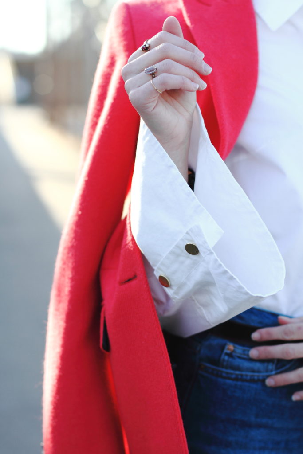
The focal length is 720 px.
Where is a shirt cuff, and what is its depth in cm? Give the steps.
Position in the image: (203, 226)
Edges: (141, 120), (238, 311)
Apparent size = sqrt((238 - 141)^2 + (311 - 120)^2) = 214 px
Actual size ≈ 21.0 cm
Depth = focal length * actual size / apparent size = 720 * 21.0 / 214 = 70.7 cm
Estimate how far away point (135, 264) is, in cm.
73.7
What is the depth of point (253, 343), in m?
0.802
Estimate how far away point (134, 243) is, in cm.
73.9
